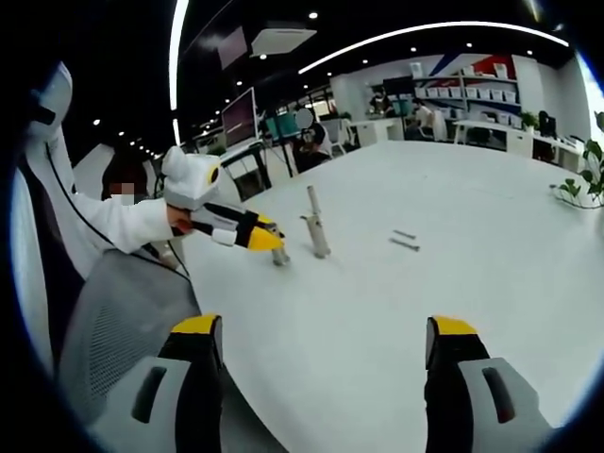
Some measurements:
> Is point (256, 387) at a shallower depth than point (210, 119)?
yes
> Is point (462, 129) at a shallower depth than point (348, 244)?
no
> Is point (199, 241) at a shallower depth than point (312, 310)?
no
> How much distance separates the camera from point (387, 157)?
~730 millimetres
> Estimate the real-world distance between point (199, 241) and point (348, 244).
~409 millimetres
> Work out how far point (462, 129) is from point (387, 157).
~3554 millimetres
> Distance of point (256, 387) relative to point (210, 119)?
~5566 millimetres
